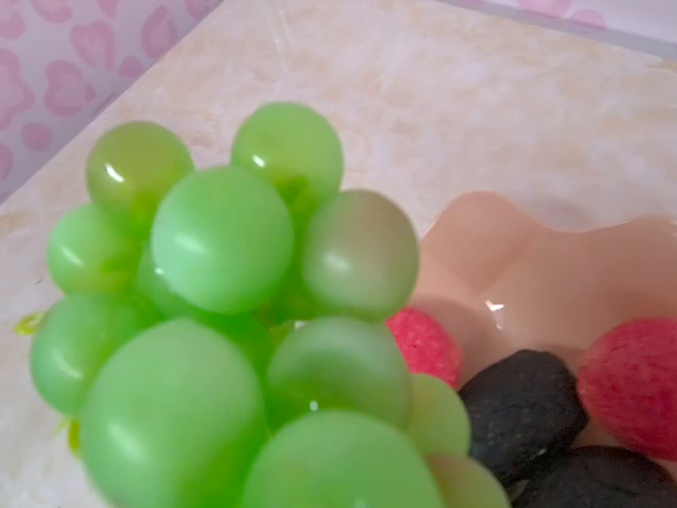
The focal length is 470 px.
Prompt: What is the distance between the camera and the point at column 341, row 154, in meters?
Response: About 0.097 meters.

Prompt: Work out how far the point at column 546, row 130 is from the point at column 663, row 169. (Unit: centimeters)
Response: About 7.8 centimeters.

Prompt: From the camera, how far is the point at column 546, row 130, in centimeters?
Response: About 36.6 centimeters.

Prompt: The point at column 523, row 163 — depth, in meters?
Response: About 0.356 meters.

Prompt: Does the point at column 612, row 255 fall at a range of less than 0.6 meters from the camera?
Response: Yes.

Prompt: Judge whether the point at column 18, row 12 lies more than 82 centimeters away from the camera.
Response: No.

